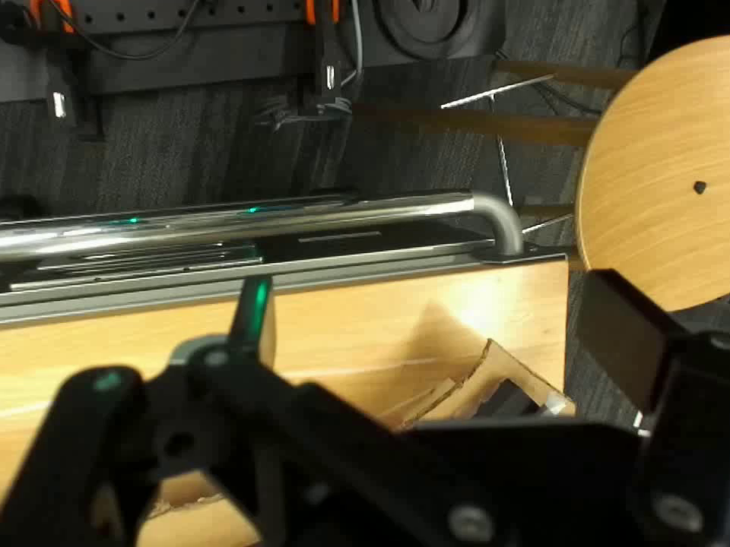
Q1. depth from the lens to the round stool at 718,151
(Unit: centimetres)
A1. About 65.7 cm.

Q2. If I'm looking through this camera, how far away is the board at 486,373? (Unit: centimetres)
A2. About 43.4 cm.

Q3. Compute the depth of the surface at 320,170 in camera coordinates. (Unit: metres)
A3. About 1.285 m.

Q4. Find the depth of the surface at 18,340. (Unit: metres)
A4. About 0.386 m.

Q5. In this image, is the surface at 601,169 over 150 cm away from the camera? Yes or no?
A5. No.

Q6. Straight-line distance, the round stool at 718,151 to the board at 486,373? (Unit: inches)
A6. About 17.7 in.

